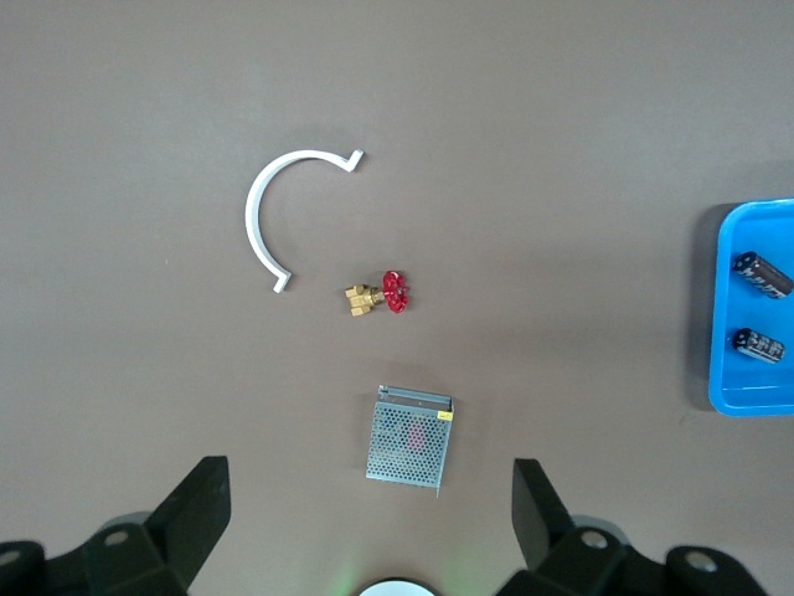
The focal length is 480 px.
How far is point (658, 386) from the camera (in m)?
0.623
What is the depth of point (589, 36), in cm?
53.9
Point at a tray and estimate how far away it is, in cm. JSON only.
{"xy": [744, 400], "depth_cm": 60.0}
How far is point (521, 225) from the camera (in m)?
0.588
